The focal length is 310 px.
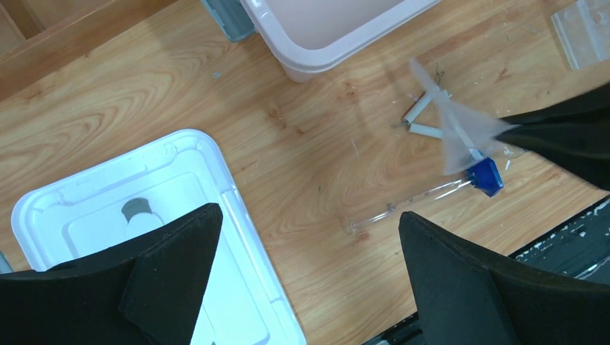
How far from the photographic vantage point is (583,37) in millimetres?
369

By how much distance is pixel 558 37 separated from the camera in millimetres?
385

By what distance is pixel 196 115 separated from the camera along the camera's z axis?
1.120ft

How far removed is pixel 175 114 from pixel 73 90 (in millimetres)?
108

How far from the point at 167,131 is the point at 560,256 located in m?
0.50

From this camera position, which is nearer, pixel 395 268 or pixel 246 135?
pixel 246 135

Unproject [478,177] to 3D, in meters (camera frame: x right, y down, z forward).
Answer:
(0.188, 0.002, 0.345)

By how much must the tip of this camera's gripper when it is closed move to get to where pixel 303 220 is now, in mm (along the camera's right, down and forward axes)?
(-8, 33, 208)

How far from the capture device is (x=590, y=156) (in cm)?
15.5

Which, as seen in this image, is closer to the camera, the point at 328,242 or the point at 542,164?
the point at 328,242

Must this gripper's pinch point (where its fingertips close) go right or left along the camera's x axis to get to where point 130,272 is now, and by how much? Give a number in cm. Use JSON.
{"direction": "left", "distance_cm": 4.4}

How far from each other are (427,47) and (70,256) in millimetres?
462

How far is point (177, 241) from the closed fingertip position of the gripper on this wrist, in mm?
64

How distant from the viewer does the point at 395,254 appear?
1.213ft

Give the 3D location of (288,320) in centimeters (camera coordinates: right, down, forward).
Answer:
(-2.4, 16.4, 35.0)

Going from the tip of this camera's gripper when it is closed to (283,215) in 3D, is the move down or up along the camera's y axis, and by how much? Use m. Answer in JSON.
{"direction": "down", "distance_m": 0.027}

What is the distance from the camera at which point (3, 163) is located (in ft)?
1.05

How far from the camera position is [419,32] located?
0.37 m

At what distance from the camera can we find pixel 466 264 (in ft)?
0.28

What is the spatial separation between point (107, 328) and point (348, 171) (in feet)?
1.01

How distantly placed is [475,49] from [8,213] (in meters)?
0.55

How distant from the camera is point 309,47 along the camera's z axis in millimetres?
349

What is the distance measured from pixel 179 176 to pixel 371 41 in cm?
24.0

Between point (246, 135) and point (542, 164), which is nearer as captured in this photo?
point (246, 135)

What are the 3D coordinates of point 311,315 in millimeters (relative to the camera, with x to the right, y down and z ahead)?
(2, 164, 361)
